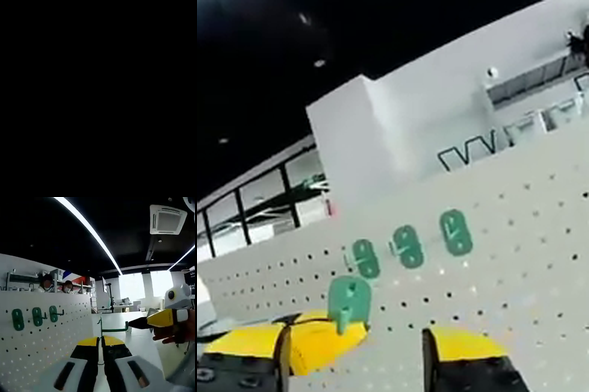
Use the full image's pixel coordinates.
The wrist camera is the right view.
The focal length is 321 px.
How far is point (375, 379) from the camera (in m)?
0.332
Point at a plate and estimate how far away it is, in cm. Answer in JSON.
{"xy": [559, 306], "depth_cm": 23.6}
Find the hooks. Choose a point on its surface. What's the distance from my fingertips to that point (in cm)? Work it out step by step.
Where the fingertips would meet: at (376, 308), depth ≈ 12.8 cm
Hooks: at (407, 245), depth ≈ 31.7 cm
Forward = object depth − fingertip depth = 31.7 − 12.8 = 18.9 cm
Right of the fingertips ≈ 4.8 cm
Down from the fingertips ≈ 1.4 cm
Total distance = √(forward² + right² + down²) = √(18.9² + 4.8² + 1.4²) = 19.6 cm
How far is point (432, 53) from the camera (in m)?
2.859
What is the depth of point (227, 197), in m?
4.939
